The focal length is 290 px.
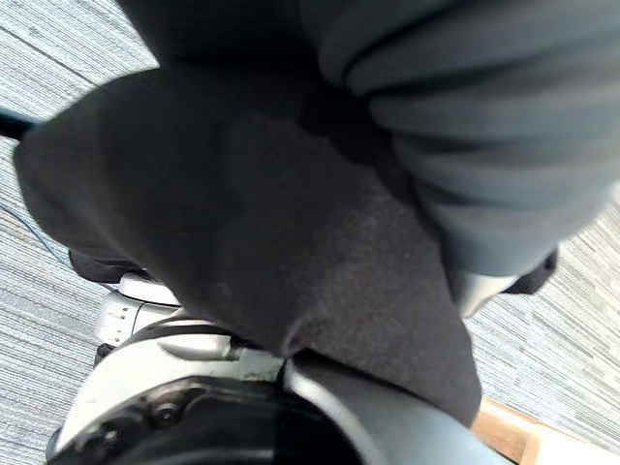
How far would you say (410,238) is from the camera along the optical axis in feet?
0.24

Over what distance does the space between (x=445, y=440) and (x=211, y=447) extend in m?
0.06

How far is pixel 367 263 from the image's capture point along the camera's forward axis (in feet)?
0.24

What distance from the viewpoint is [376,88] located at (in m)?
0.06

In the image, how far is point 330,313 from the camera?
66 mm

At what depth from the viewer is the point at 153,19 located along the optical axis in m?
0.07

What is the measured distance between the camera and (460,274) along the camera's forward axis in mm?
78

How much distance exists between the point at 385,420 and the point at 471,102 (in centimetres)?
7.0

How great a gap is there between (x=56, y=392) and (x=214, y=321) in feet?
2.22

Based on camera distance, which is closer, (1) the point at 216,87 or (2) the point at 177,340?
(1) the point at 216,87

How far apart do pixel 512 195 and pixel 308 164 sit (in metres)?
0.05

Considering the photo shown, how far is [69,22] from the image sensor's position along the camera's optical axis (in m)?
0.55

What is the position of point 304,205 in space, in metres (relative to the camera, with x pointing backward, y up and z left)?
(-0.078, 0.010, 0.004)

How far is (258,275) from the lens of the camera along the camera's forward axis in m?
0.08

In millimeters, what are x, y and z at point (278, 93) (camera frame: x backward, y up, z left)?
(-69, 35, 9)

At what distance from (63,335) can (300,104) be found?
683 mm

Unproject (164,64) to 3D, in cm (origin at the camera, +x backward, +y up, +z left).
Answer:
(-7.7, 4.6, 4.0)

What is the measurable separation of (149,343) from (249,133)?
9.7 cm

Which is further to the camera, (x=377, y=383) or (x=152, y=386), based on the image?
(x=152, y=386)

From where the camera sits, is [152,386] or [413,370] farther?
[152,386]

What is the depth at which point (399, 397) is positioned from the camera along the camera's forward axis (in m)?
0.07
